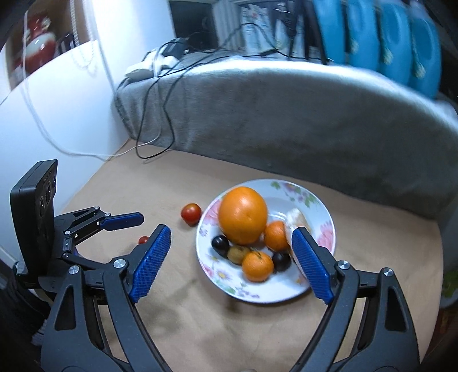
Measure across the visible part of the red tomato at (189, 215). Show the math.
Real size: about 3.4 cm
Edge pixels: (184, 222), (198, 205)
Size in the image = sqrt((198 - 184)^2 + (222 - 205)^2) = 22 px
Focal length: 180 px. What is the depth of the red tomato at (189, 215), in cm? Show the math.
Distance = focal length * real size / size in the image = 180 * 3.4 / 22 = 27.8 cm
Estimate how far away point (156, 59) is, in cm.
31.6
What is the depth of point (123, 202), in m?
0.33
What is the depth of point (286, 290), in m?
0.15
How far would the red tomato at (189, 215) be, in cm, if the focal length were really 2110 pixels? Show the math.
Distance = focal length * real size / size in the image = 2110 * 3.4 / 22 = 326.1 cm
